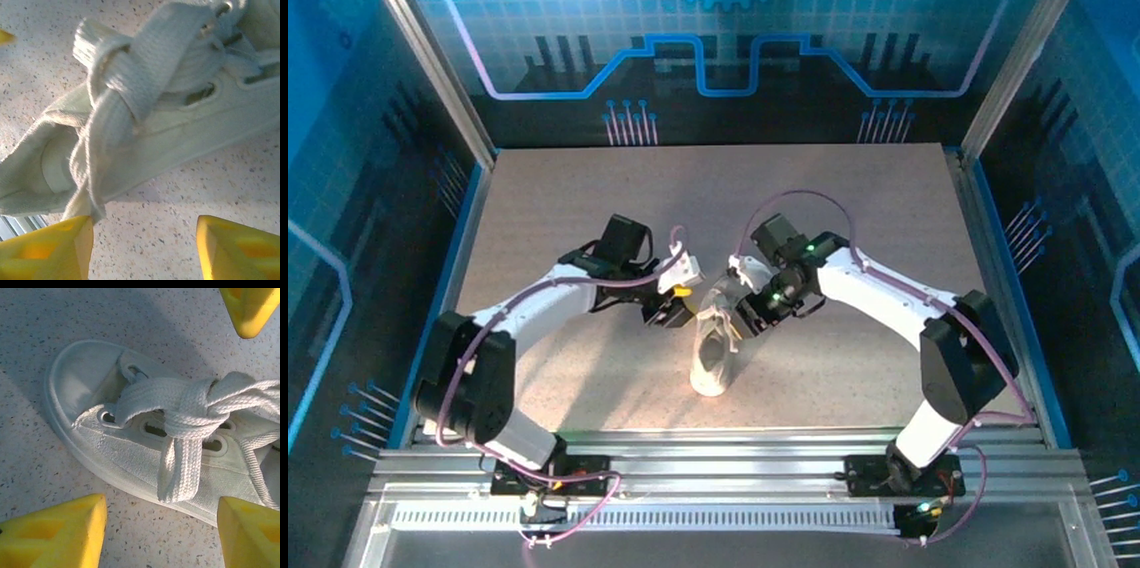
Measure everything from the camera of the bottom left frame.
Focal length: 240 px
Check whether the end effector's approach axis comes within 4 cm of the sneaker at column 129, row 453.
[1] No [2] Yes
2

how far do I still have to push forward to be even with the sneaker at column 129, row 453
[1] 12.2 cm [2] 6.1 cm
2

